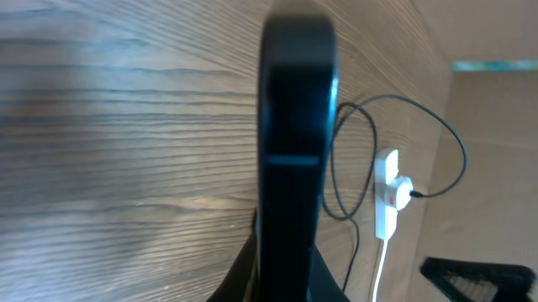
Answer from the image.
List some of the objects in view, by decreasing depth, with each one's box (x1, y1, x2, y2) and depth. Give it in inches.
white power plug: [372, 149, 413, 302], 20.4 in
black cable: [322, 94, 467, 292], 16.4 in

